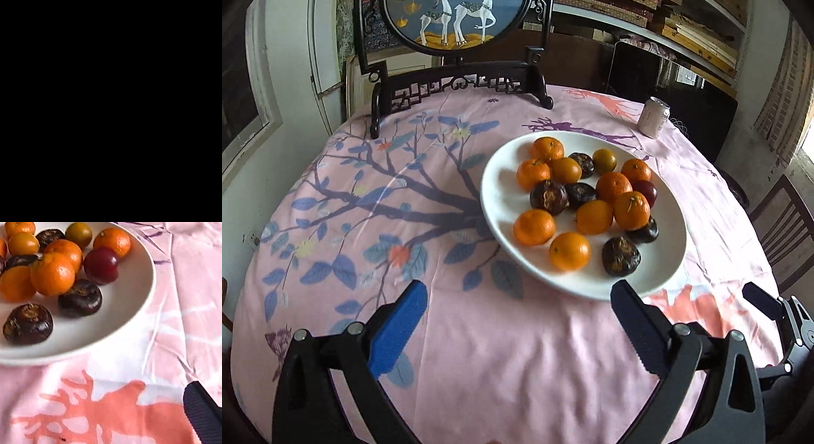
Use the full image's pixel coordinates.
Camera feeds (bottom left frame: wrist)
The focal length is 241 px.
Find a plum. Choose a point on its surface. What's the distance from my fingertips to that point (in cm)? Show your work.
Where the fingertips would meet: pixel (87, 382), depth ≈ 12.9 cm
Plum: pixel (101, 264), depth ≈ 24.1 cm
Ahead = object depth - fingertip depth = 24.1 - 12.9 = 11.2 cm
Right of the fingertips ≈ 1.5 cm
Down from the fingertips ≈ -8.9 cm
Total distance = sqrt(ahead^2 + right^2 + down^2) = sqrt(11.2^2 + 1.5^2 + (-8.9)^2) = 14.4 cm
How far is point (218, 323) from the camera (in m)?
0.23
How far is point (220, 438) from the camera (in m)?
0.07
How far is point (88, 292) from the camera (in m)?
0.22
